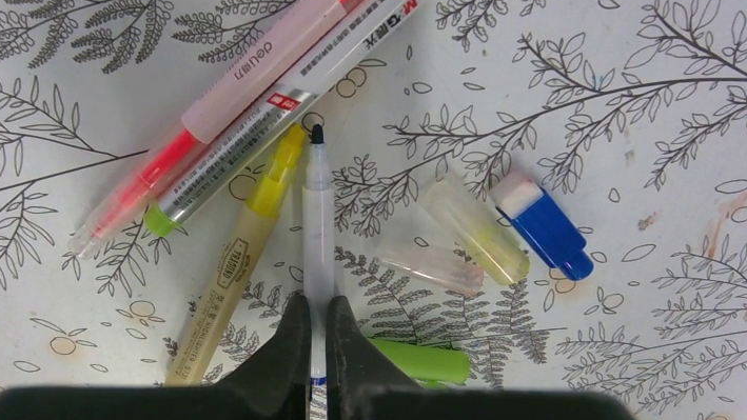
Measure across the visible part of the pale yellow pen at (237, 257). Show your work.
Physical span ≈ 1.0 cm
Edges: (224, 251), (254, 265)
Span in pixels = √((254 - 224)² + (265 - 251)²) = 33 px
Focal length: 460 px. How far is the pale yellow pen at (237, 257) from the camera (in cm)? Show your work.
Distance = focal length · physical span / span in pixels = 460 · 1.0 / 33 = 13.9 cm
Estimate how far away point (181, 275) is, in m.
0.146
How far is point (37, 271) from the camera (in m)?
0.144
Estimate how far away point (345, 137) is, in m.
0.128
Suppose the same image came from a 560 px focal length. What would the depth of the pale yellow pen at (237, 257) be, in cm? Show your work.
Distance = focal length · physical span / span in pixels = 560 · 1.0 / 33 = 17.0 cm
